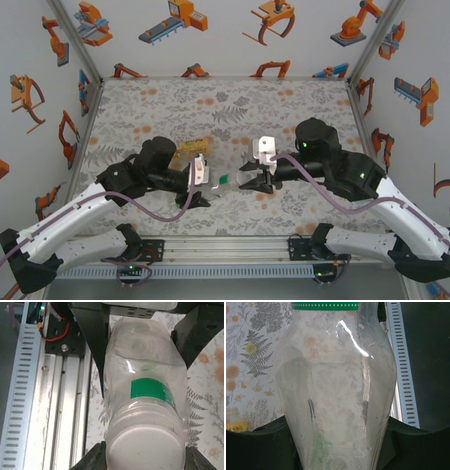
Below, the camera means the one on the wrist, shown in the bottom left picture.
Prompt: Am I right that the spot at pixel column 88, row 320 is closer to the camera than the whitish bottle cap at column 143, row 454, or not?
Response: Nope

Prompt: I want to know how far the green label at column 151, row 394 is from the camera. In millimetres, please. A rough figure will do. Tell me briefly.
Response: Its depth is about 163 mm.

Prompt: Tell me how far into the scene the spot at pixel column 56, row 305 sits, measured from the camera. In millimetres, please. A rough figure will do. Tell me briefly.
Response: Roughly 525 mm.

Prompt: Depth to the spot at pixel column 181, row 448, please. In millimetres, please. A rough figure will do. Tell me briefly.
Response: It's roughly 135 mm from the lens.

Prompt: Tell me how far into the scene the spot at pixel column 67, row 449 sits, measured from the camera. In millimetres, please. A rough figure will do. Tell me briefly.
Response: I'd say 482 mm.

